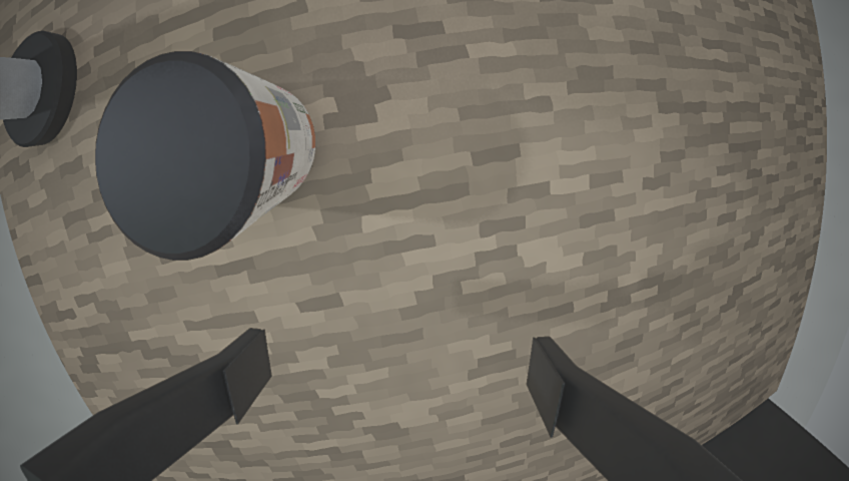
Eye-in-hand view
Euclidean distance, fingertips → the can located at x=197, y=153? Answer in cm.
The gap is 10.6 cm.

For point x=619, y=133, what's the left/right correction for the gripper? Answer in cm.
It's 15.0 cm right.

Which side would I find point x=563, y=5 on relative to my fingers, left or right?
Right!

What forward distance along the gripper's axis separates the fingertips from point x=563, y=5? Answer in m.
0.094 m more.

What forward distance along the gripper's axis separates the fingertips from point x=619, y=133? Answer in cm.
Point x=619, y=133: 10.9 cm.

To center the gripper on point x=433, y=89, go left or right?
Should be right.

